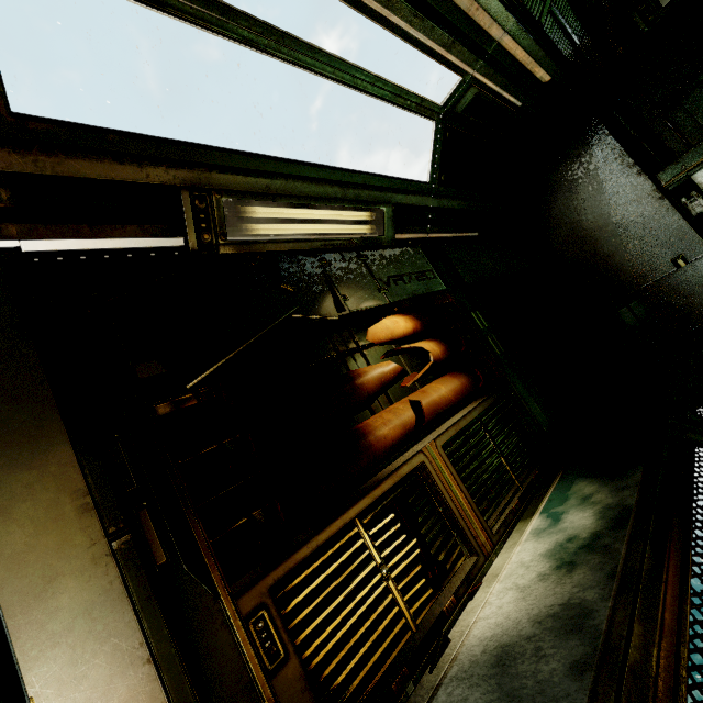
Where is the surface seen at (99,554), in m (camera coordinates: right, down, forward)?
(-0.91, 0.73, 1.27)

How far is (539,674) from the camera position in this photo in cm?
146

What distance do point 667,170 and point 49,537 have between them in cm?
760

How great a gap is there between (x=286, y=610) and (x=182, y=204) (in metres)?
2.24

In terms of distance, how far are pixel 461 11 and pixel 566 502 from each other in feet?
12.7

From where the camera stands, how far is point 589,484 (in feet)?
8.80

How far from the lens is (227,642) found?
143cm

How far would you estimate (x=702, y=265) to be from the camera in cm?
510

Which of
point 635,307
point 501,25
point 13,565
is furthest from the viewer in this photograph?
point 635,307

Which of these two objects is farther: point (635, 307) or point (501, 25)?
point (635, 307)

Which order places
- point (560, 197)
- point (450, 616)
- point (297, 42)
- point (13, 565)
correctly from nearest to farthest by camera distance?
point (13, 565)
point (450, 616)
point (297, 42)
point (560, 197)

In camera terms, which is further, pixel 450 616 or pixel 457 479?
pixel 457 479

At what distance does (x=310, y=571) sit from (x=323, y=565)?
0.15 m

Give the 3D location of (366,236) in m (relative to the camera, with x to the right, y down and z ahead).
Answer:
(0.14, -1.06, 3.25)

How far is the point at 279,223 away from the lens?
2648mm

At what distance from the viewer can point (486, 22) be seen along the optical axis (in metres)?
2.96

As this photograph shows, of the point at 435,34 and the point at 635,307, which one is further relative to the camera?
the point at 635,307

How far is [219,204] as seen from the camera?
2217 mm

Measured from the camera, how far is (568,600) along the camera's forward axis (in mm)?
1743

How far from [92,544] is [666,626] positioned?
2.29m

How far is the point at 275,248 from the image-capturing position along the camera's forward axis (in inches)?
102

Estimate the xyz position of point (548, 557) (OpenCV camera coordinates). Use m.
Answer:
(1.20, 1.25, 2.13)

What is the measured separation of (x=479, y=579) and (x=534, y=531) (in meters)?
0.56
